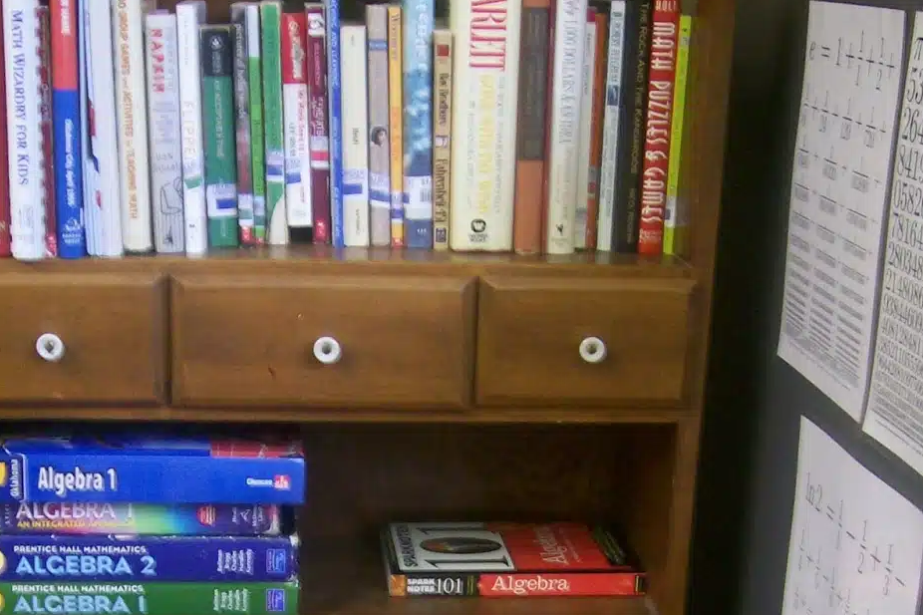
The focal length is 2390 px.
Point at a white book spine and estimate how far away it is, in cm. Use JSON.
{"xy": [103, 82], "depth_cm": 181.4}
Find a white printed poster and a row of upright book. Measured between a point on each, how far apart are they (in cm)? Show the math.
White printed poster: at (840, 193), depth ~ 174.7 cm
Row of upright book: at (298, 108), depth ~ 186.2 cm
Difference in the image plane ~ 40.7 cm
Depth difference = 186.2 - 174.7 = 11.5 cm
Straight-line distance = sqrt(difference in the image plane**2 + depth difference**2) = sqrt(40.7**2 + 11.5**2) = 42.3 cm
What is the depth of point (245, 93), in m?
1.860
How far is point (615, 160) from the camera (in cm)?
188.7
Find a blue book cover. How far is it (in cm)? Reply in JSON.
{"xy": [128, 467], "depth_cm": 190.3}
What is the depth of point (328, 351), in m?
1.843
